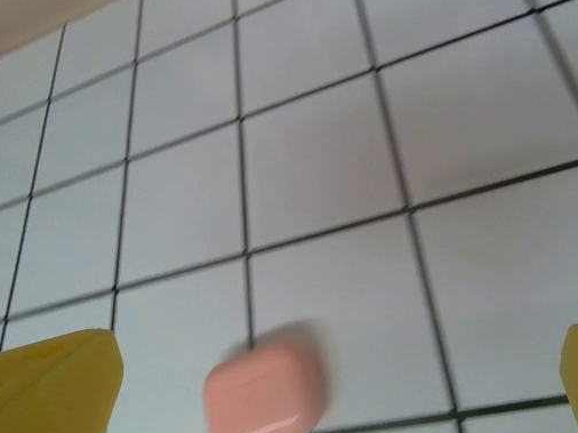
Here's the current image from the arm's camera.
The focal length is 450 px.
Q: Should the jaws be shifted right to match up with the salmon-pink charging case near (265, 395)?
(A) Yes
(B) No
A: (B)
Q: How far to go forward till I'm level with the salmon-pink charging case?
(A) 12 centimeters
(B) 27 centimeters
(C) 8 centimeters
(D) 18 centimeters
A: (C)
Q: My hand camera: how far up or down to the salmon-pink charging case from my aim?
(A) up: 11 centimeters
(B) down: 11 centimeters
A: (B)
